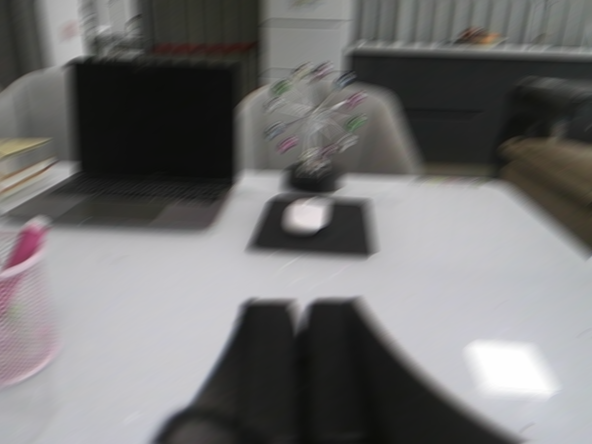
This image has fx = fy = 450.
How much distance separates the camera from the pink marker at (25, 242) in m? 0.366 m
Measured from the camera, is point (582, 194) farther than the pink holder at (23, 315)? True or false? True
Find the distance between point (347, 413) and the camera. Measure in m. 0.079 m
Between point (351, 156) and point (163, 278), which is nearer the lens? Point (163, 278)
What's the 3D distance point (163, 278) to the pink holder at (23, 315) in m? 0.175 m
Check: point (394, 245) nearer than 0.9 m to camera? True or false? True
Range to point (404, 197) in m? 0.794 m
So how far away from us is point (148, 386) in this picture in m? 0.366 m
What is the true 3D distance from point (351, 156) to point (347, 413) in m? 0.964 m
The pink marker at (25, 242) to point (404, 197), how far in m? 0.593 m
